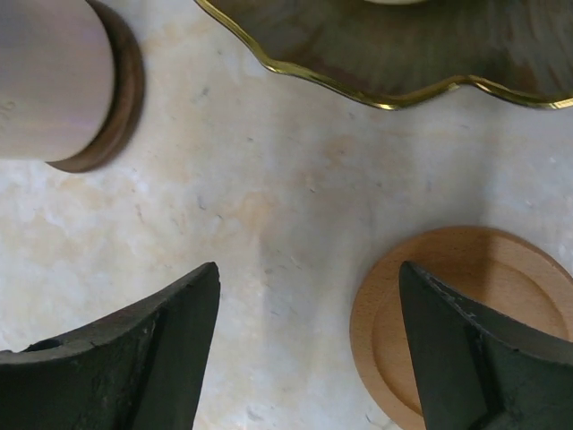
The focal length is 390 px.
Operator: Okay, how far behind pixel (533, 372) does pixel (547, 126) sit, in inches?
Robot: about 2.9 inches
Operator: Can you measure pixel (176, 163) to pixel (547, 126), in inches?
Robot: about 6.4 inches
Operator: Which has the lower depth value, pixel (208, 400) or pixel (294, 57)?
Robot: pixel (294, 57)
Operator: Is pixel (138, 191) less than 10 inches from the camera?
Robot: yep
